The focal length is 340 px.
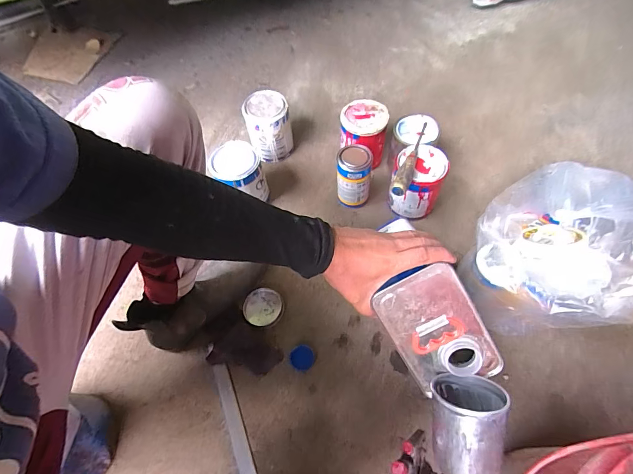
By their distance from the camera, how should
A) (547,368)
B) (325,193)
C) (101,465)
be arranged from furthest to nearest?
(325,193) > (547,368) > (101,465)

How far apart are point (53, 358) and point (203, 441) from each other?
0.34 meters

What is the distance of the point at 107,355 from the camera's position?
65.8 cm

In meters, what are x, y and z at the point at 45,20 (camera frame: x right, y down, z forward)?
(-0.895, -0.715, 1.138)

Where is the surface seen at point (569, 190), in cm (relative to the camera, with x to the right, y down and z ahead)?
(41.6, -7.7, 56.6)

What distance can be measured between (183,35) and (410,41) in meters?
0.81

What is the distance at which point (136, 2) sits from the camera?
1.31 m

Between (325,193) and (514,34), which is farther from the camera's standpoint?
(514,34)

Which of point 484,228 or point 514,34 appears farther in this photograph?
point 514,34

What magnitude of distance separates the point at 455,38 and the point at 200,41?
87.7cm

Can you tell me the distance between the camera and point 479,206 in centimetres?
78.6

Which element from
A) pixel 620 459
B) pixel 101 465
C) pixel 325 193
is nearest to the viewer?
pixel 620 459

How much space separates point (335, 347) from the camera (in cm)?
64.6

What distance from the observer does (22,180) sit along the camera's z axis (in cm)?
21.7

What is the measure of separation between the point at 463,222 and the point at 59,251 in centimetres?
71.2

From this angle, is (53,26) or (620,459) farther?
(53,26)

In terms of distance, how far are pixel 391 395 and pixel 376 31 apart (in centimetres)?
112.2

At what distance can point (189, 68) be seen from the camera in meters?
1.06

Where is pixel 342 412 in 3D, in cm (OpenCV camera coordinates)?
(4.4, 29.9, 58.5)

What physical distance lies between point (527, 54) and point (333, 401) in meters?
1.13

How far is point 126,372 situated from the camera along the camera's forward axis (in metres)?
0.64

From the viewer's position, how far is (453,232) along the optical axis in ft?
2.42

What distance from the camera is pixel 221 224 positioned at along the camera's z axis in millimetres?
337
